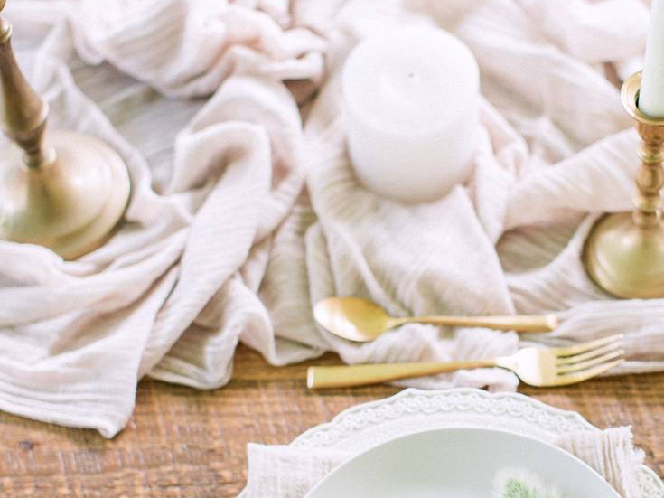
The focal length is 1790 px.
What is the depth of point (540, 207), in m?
1.076
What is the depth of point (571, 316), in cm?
104.2
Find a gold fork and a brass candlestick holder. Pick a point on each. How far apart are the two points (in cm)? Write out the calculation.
Gold fork: at (516, 362), depth ≈ 101.8 cm
Brass candlestick holder: at (645, 230), depth ≈ 104.7 cm
Offset across the image ≈ 10.7 cm
Depth offset = 104.7 - 101.8 = 2.9 cm
Straight-line distance = sqrt(offset across the image^2 + depth offset^2) = sqrt(10.7^2 + 2.9^2) = 11.1 cm
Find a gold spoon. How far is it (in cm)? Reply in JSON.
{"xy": [378, 321], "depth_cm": 104.2}
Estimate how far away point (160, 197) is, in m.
1.084
